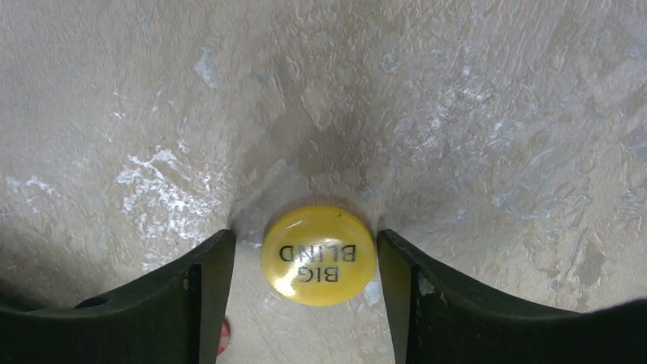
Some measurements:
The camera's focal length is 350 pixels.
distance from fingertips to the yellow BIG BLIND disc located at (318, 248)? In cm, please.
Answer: 0.8 cm.
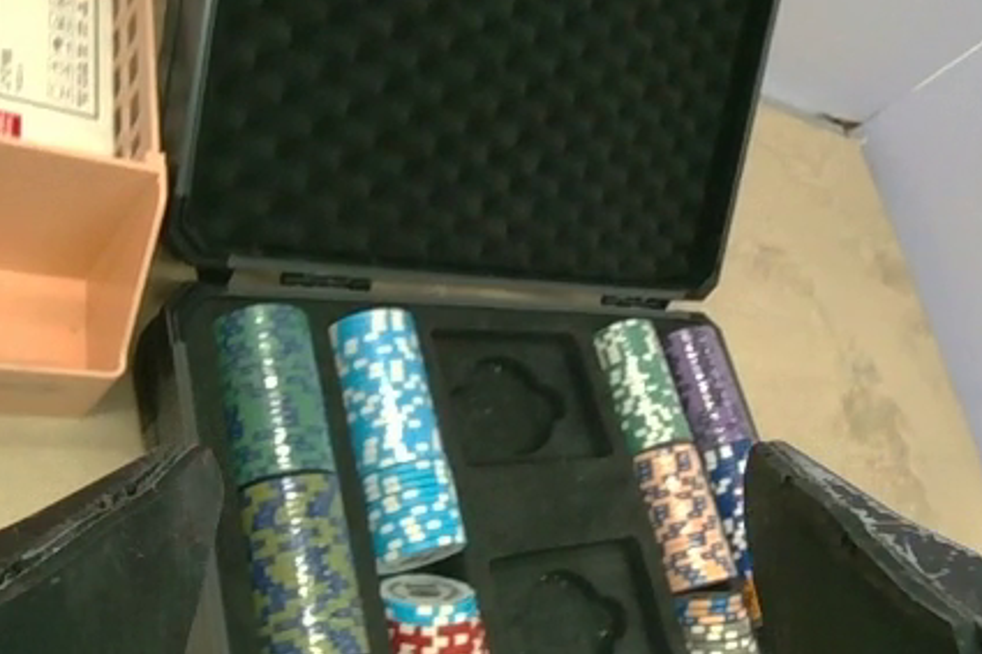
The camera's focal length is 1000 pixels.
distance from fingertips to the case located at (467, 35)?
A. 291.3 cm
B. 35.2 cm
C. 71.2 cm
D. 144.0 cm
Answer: B
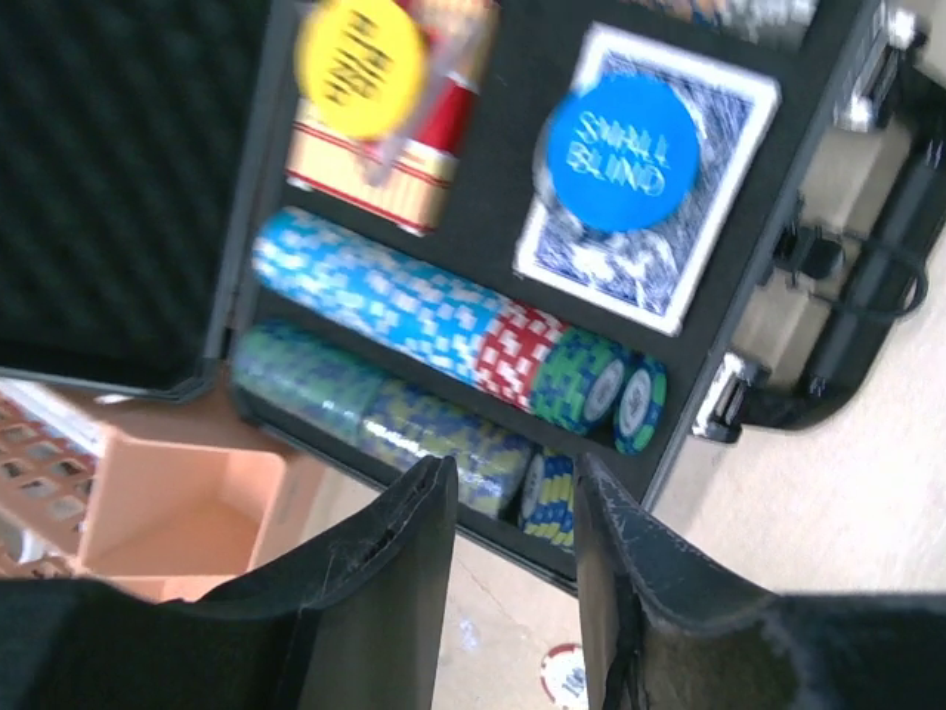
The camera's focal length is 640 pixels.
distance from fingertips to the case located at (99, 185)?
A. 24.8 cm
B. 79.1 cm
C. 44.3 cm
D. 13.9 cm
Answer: A
